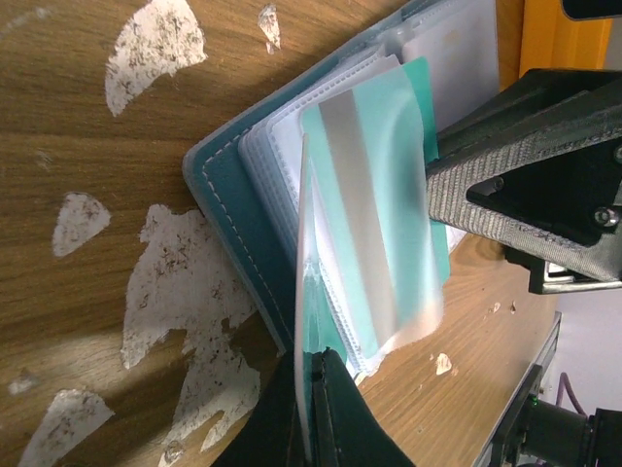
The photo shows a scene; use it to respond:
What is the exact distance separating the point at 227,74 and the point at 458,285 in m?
0.19

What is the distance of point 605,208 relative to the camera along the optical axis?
0.395ft

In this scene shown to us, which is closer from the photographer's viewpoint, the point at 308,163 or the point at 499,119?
the point at 308,163

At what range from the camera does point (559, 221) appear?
5.13 inches

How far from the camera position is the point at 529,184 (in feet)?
0.43

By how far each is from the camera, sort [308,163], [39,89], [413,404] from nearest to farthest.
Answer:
1. [39,89]
2. [308,163]
3. [413,404]

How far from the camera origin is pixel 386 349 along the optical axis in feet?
0.45

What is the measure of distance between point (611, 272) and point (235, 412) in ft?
0.42

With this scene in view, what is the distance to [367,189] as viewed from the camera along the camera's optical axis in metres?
0.11

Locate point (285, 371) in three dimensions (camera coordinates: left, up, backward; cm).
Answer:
(0.5, -2.8, -8.0)

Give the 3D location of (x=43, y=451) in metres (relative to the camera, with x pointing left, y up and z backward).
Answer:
(0.048, -0.038, -0.068)

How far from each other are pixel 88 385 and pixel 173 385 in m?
0.02

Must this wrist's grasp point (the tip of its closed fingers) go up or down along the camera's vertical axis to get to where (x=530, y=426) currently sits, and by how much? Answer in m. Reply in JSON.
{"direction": "down", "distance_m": 0.178}

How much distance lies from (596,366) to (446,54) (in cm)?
74.0

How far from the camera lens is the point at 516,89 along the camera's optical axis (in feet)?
0.47

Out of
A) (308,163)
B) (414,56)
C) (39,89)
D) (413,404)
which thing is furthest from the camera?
(413,404)

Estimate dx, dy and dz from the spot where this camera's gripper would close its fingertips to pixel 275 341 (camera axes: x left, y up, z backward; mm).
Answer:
(11, 4, -15)

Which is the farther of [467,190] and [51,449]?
[467,190]

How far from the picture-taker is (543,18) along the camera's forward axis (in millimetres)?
232

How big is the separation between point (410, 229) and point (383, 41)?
5.9 cm

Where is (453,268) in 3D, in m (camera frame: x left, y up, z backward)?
(-0.081, -0.017, -0.215)

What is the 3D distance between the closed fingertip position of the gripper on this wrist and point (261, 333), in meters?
0.02

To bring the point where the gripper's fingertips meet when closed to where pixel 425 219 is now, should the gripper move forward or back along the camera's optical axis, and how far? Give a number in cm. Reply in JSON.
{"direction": "forward", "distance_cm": 3.5}

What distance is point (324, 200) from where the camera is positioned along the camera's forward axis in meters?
0.10

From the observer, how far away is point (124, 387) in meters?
0.08

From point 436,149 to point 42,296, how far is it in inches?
4.67

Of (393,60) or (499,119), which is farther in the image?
(499,119)
